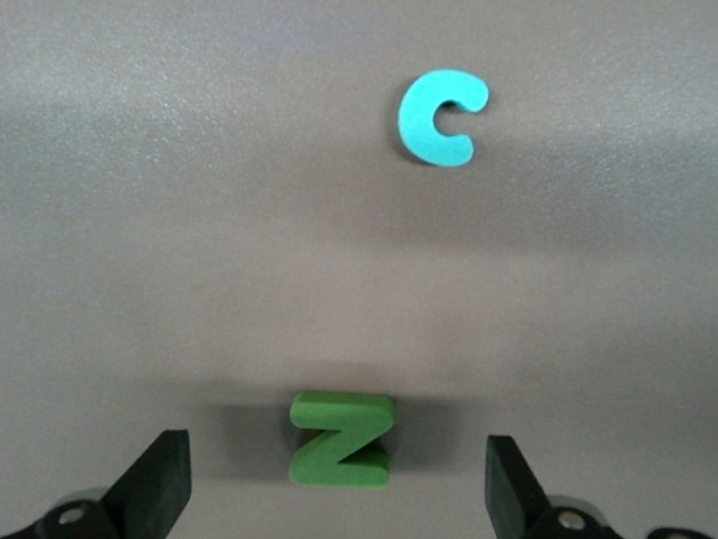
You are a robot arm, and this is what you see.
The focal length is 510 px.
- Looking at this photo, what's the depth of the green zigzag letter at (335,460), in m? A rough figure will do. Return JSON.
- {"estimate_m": 0.16}
